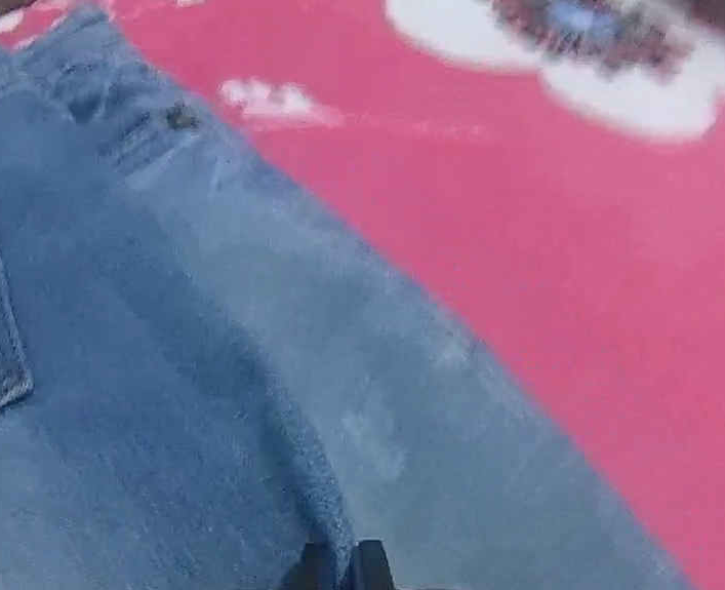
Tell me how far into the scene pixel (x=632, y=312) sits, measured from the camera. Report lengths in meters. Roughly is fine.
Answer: 0.28 m
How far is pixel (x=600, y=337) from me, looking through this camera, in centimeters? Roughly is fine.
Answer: 27 cm
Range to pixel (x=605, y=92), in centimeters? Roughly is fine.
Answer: 40 cm
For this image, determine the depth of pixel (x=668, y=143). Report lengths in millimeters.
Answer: 371 mm
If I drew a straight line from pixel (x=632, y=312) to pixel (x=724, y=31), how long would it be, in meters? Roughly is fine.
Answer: 0.33 m
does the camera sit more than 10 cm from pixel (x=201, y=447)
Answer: Yep
